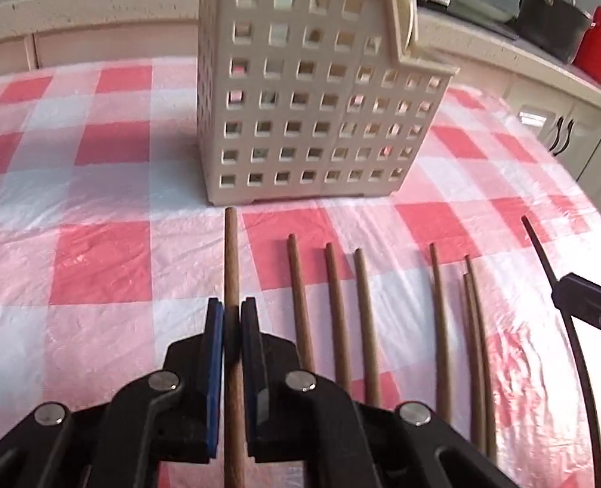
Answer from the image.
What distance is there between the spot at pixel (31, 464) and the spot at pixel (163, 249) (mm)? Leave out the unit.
161
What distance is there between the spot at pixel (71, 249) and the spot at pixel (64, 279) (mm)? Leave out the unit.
22
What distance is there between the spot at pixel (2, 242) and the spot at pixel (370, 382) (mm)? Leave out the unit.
220
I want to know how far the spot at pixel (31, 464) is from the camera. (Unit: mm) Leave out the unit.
42
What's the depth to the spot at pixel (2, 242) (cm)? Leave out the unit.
16.6
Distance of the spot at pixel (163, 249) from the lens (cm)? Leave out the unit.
19.6
